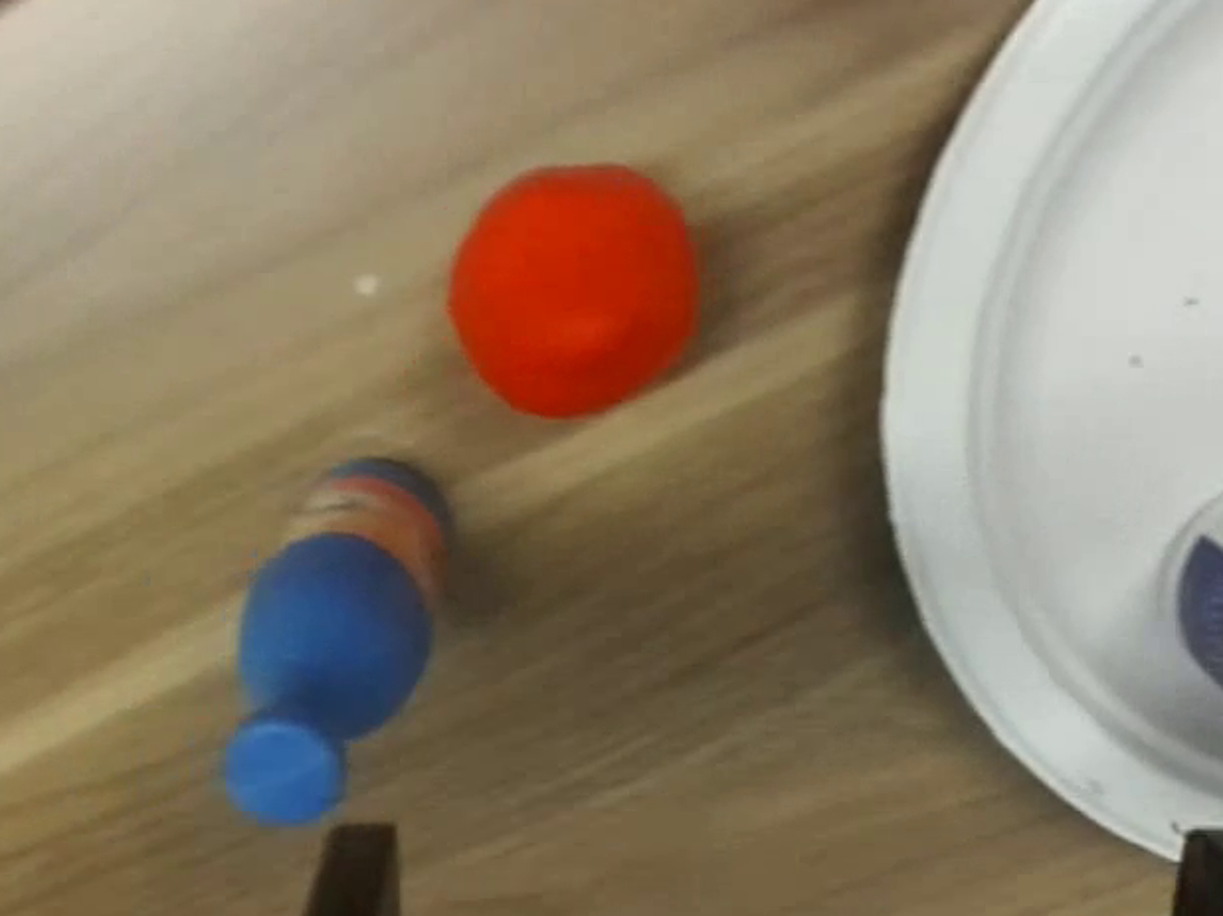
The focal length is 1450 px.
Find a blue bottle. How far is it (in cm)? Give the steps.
Pixel: (347, 582)
Endpoints: (240, 626), (425, 658)
Span in the image = √((425 - 240)² + (658 - 626)²) = 188 px
True span ≈ 3.1 cm
Depth = focal length · true span / span in the image = 1450 · 3.1 / 188 = 23.9 cm
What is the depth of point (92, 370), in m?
0.294
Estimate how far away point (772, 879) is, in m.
0.336
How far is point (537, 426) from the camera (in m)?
0.294
